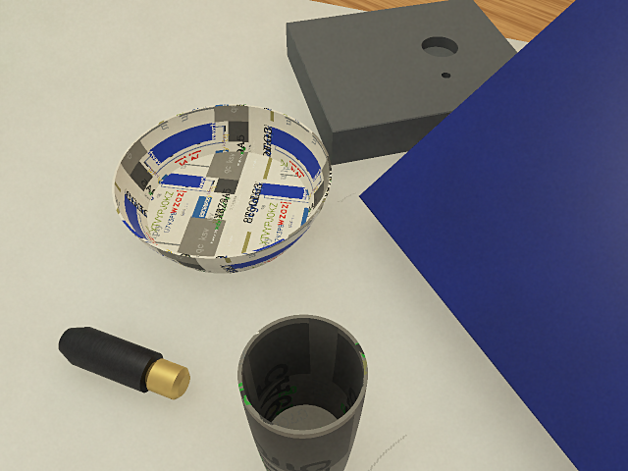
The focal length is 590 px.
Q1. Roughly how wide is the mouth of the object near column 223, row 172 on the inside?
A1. approximately 3.8 in

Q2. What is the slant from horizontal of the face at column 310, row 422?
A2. approximately 0 degrees

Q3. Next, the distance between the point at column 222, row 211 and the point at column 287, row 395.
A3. approximately 4.1 in

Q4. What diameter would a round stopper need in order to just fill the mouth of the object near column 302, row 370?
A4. approximately 1.4 in

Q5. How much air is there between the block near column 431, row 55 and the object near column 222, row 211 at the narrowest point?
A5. approximately 0.4 in

